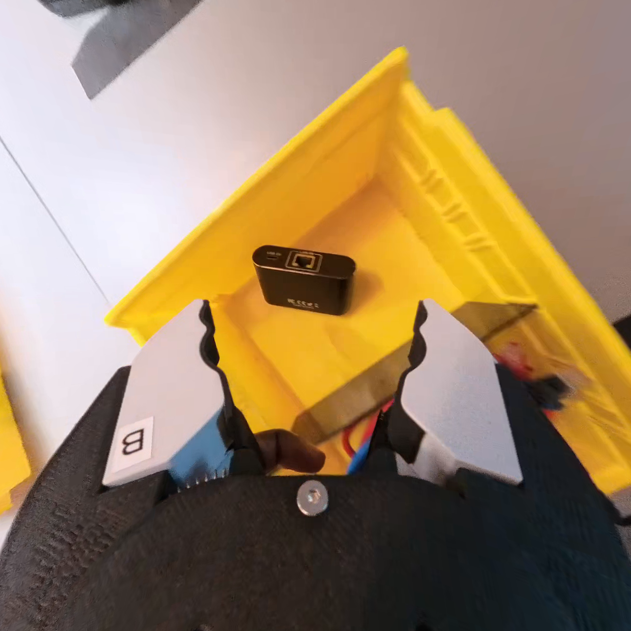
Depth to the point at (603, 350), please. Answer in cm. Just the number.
12.7
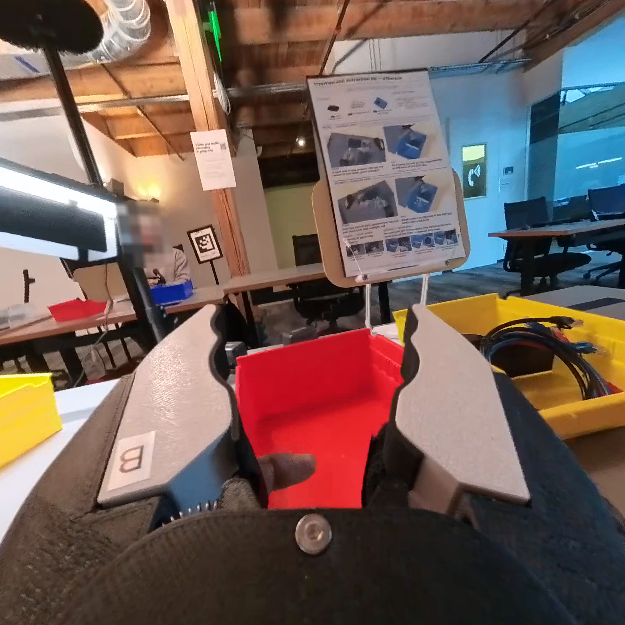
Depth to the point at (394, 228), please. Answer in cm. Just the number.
65.6
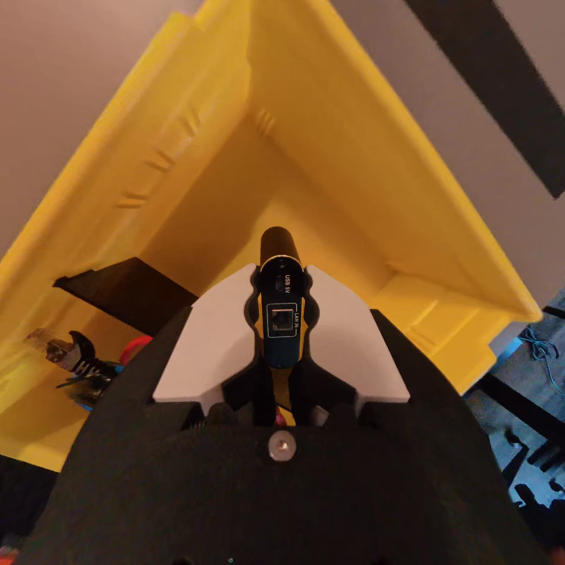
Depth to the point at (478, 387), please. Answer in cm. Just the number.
123.2
